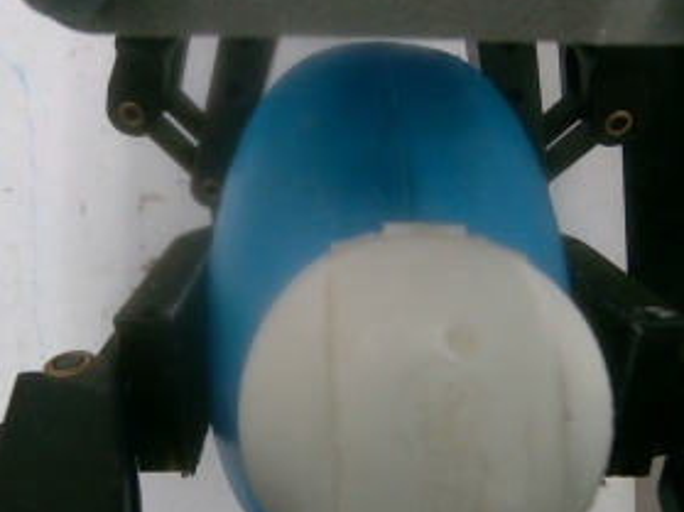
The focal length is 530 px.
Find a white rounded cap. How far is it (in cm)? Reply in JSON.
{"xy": [427, 405], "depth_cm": 5.6}
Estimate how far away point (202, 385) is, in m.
0.08
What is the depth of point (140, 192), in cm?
26.6
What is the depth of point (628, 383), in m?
0.07
